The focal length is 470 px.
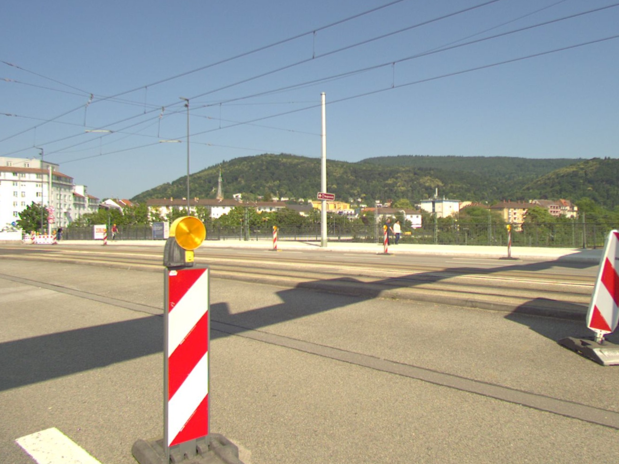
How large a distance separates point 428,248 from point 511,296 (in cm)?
2051

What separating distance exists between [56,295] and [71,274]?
4.29 m

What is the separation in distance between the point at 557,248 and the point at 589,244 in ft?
5.07

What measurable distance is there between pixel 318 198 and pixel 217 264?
1571 centimetres

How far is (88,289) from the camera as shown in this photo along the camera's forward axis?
10.8 m

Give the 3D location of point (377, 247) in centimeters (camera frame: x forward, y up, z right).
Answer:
(2939, -98, 431)

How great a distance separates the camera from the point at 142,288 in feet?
33.8

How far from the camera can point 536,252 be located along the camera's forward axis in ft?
74.6

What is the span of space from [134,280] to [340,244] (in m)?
23.7

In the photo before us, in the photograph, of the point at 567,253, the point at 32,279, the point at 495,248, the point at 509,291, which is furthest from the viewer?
the point at 495,248

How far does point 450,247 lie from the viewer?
27883mm

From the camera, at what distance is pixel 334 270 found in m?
12.1

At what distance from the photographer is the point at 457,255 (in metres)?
23.0

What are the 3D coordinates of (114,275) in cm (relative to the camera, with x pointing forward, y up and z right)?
(1308, -115, -532)

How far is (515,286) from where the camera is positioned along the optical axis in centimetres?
869

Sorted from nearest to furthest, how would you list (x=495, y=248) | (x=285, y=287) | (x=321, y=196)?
(x=285, y=287)
(x=495, y=248)
(x=321, y=196)

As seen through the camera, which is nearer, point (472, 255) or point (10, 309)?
point (10, 309)

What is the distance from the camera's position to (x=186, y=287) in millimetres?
10144

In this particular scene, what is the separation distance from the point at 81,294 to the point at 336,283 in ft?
17.4

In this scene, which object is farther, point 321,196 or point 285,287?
point 321,196

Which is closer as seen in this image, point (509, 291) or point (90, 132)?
point (509, 291)

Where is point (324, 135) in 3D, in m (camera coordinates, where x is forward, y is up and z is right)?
(29.90, 6.05, 0.95)

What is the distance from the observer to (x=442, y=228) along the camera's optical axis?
2906 centimetres
